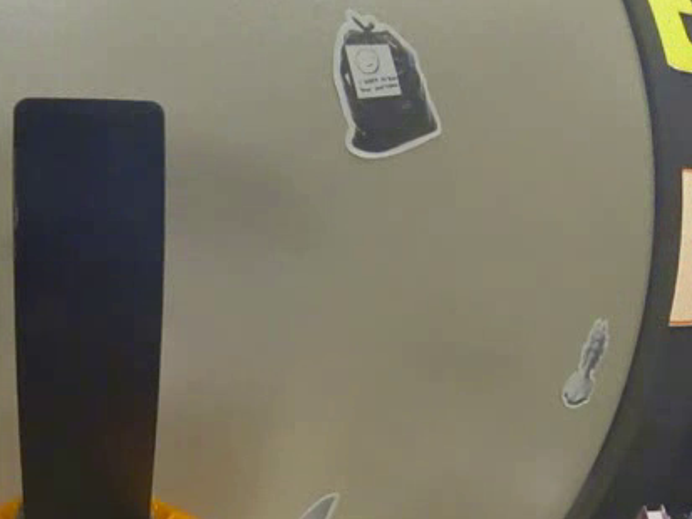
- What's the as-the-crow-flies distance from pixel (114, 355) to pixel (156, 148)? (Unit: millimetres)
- 47 mm or so.
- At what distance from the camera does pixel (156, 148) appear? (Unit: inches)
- The camera is 3.8 in from pixel (156, 148).
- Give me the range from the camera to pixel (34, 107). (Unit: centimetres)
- Estimated at 8.2 cm.
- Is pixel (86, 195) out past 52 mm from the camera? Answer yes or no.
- Yes
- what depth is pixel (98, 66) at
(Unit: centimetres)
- Estimated at 11.6 cm.
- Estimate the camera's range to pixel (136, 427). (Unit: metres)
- The depth is 0.099 m.
